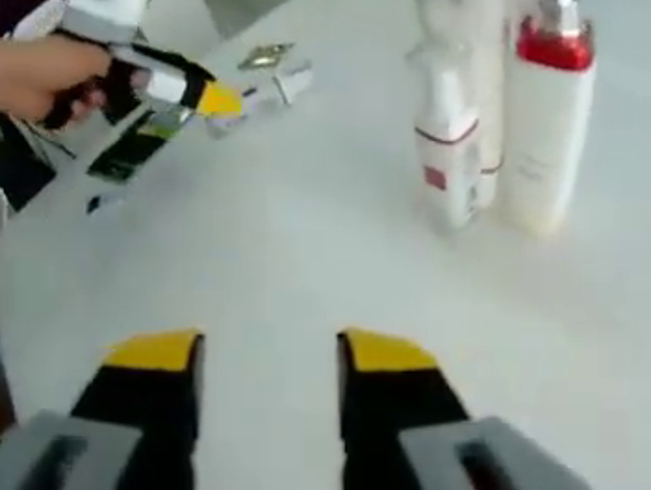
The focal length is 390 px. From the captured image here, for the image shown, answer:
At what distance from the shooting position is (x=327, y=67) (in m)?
0.41

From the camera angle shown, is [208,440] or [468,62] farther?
[208,440]

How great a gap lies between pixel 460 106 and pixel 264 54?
1.293 ft

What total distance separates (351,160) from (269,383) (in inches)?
7.20

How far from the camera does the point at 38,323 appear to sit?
290 mm

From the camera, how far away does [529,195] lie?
201 millimetres

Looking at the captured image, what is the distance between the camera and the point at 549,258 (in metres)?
0.21

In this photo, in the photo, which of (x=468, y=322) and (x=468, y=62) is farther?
(x=468, y=322)

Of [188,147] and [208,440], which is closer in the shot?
[208,440]

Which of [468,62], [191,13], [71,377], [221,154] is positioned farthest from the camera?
[191,13]

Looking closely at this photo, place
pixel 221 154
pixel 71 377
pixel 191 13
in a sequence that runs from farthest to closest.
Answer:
pixel 191 13 → pixel 221 154 → pixel 71 377

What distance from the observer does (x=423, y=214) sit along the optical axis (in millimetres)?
261

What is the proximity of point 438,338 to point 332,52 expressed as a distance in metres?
0.36

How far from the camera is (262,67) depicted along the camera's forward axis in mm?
455

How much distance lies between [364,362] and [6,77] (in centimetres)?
27.4

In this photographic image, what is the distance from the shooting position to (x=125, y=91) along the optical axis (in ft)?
0.89

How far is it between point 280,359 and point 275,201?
132 millimetres

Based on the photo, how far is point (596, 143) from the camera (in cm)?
24.3

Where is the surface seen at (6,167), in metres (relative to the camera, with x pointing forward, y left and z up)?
(1.318, 1.452, 0.276)

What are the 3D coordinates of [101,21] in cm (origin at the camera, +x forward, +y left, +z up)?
(22.1, 16.9, 16.4)

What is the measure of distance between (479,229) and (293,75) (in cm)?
24.5

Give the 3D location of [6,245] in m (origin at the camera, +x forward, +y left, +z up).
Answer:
(0.384, 0.409, -0.026)

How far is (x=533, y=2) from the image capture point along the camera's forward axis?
12.5 cm
